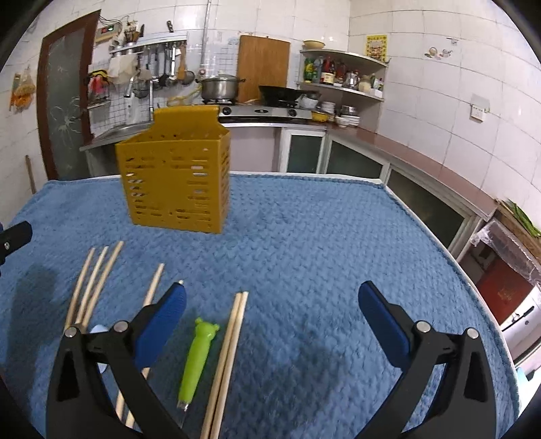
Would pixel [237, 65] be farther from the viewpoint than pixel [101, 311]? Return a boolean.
true

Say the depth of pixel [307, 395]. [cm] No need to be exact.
12 centimeters

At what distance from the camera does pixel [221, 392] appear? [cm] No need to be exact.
12 centimeters

